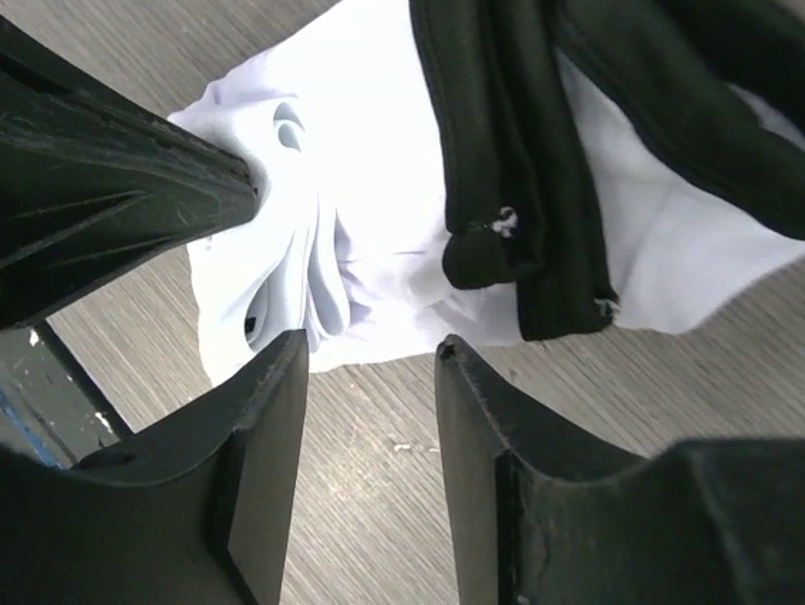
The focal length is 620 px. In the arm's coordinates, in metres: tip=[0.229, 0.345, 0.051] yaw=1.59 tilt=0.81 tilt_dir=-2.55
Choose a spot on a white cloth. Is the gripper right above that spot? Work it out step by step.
White cloth: at (326, 269)
Spot straight below the gripper: (407, 322)
Error right in the picture: about -0.025 m
Error up in the picture: about 0.012 m
Picture right, in the arm's axes = (cos(yaw), sin(yaw)) = (cos(1.59), sin(1.59)) = (-0.019, 1.000)
Picture up, in the arm's axes = (-sin(yaw), cos(yaw)) = (-1.000, -0.019)
Move = error right * picture right + error up * picture up = -0.025 * (-0.019, 1.000) + 0.012 * (-1.000, -0.019) = (-0.012, -0.025) m
Goal = tip + move = (0.229, 0.345) + (-0.012, -0.025) = (0.217, 0.320) m
Length of the move = sqrt((-0.012)^2 + (-0.025)^2) = 0.028 m
Lined up (within 0.02 m)? 0.028 >= 0.02, so no
